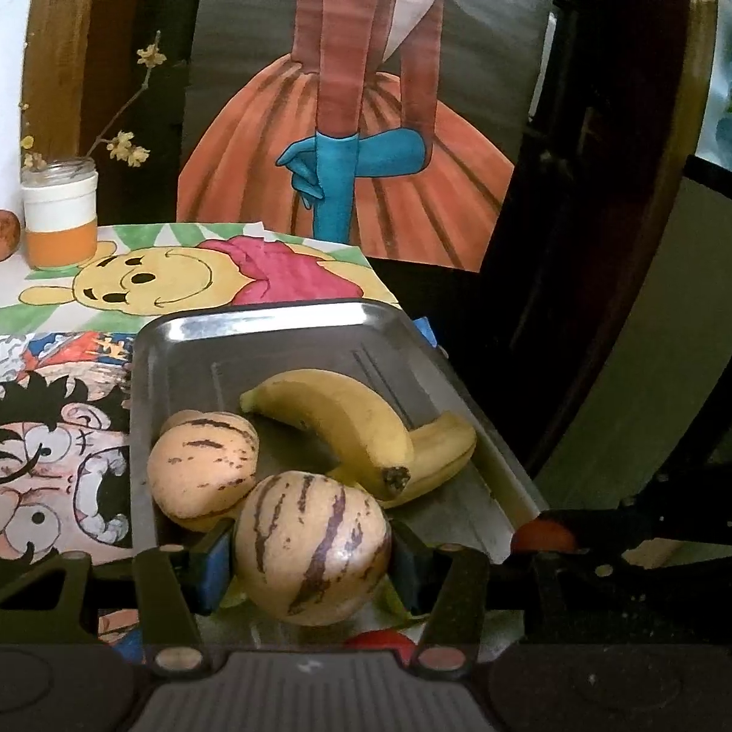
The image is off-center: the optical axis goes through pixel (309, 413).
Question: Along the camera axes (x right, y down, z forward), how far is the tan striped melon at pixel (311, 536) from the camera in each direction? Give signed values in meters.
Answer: [0.000, 0.033, 0.124]

